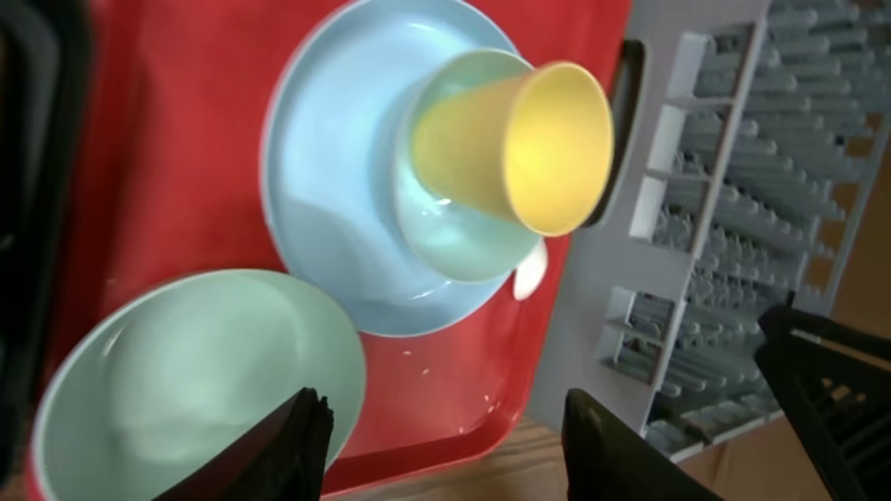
Operator: Suppose the picture is rotated 270 degrees counterclockwise. Is the red serving tray near (164, 213) then in the top or bottom half?
Robot: top
Operator: If the arm jogs its gripper a bit to the right in the camera image, does that move it away from or toward the yellow cup?
Robot: toward
